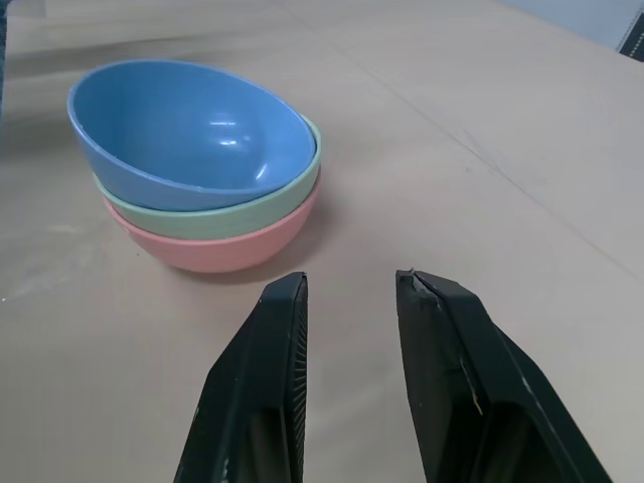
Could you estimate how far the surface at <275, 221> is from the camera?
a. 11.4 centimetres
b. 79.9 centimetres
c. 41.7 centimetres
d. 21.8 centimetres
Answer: d
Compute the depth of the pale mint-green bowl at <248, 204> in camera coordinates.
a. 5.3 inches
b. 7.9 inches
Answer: b
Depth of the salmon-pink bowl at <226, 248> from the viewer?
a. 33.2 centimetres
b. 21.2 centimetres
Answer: b
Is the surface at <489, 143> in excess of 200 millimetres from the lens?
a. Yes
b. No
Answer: a
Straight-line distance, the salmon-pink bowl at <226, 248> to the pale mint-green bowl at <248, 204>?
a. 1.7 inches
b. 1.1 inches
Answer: b
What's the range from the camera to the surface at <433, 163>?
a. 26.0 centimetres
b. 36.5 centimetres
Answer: b
